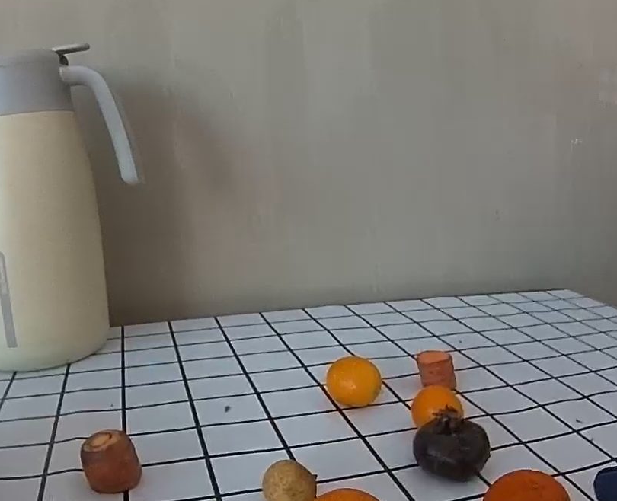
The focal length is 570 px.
the depth at the spot at (5, 434)? A rough figure will do. Don't use digits.
Thirty-two centimetres.

Estimate depth: the spot at (181, 453). A rough figure will do. Don't use digits.
Thirty-one centimetres.

Which is the closer of the two, the spot at (569, 238) or the spot at (321, 428)?
The spot at (321, 428).

How far away from the viewer does the spot at (496, 64) sit? A rough figure will do. Don't use digits.
Sixty-seven centimetres.

Tell me how far it is between the spot at (181, 453) and the spot at (321, 428). A rough figure will do. Don't use digits.
Nine centimetres.

Say which is more distant from the camera: the spot at (598, 170) or the spot at (20, 436).
The spot at (598, 170).

dist the spot at (496, 64) to the spot at (20, 436)? A rough figure will do. Don't use digits.
Sixty-six centimetres.

